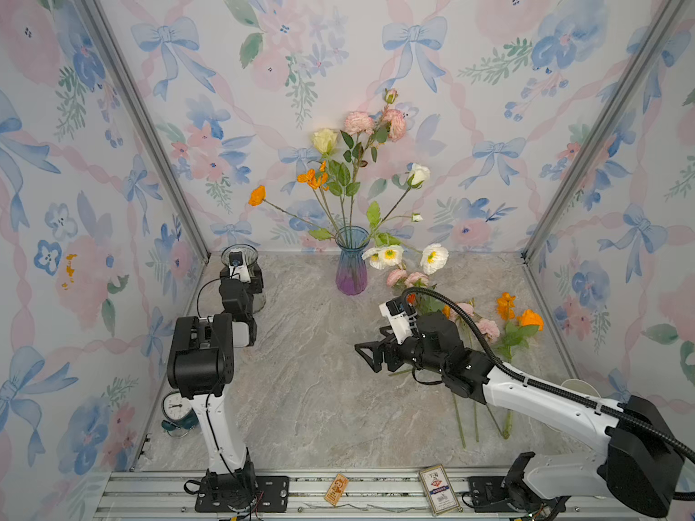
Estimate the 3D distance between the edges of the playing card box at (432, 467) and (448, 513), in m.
0.092
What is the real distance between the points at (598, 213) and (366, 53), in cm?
74.9
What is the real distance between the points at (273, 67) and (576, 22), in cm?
68.6
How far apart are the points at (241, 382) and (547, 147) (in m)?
1.079
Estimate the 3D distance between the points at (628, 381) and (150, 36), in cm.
138.0
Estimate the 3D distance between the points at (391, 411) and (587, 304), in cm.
64.6
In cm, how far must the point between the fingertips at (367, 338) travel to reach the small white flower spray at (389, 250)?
22.1
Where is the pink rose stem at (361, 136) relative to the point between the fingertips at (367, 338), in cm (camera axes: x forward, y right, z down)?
12.8, -0.8, -52.8
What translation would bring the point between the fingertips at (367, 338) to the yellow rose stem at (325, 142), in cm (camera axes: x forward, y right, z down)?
10.6, -10.5, -50.3
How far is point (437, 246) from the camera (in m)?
0.639
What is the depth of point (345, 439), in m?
0.837
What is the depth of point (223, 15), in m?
0.731
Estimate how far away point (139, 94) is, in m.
0.842
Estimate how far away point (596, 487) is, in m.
0.508
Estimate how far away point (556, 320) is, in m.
1.116
